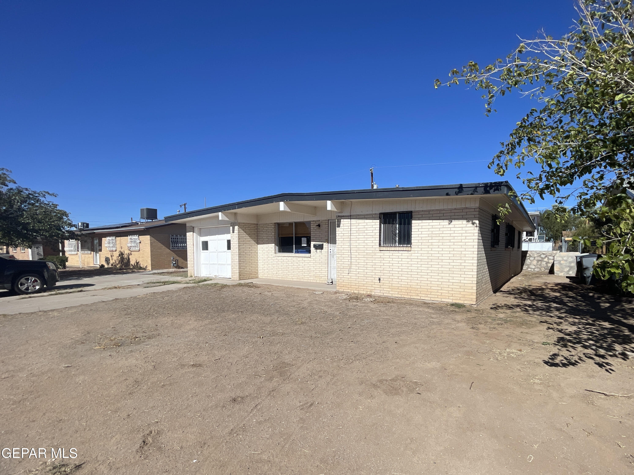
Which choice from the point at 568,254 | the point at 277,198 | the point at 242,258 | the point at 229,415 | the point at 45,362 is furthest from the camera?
the point at 568,254

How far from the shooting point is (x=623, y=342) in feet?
17.7

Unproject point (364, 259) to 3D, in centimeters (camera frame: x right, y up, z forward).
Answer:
(143, -67, 1005)

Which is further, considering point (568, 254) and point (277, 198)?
point (568, 254)

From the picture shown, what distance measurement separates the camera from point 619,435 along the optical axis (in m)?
2.89

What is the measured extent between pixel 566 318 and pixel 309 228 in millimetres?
8120

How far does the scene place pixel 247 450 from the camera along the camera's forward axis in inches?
108

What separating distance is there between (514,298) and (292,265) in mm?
7611

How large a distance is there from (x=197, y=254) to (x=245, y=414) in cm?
1356

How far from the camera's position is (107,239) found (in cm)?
2395

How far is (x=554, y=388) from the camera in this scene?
379cm

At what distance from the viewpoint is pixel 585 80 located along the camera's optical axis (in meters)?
5.89

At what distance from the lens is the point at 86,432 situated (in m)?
2.95

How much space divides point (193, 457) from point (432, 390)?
253cm

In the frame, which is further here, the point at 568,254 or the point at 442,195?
the point at 568,254

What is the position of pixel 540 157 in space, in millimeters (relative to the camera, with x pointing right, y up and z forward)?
(3806, 1363, 5719)

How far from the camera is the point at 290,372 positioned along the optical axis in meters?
4.28

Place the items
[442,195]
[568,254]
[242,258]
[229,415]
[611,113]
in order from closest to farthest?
[229,415] → [611,113] → [442,195] → [242,258] → [568,254]

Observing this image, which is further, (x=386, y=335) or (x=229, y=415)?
(x=386, y=335)

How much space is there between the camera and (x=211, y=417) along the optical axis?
3.21 metres

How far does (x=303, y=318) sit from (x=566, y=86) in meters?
6.85

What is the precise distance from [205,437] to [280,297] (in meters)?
6.91

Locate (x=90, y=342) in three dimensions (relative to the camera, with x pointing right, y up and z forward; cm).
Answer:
(-375, -174, 556)
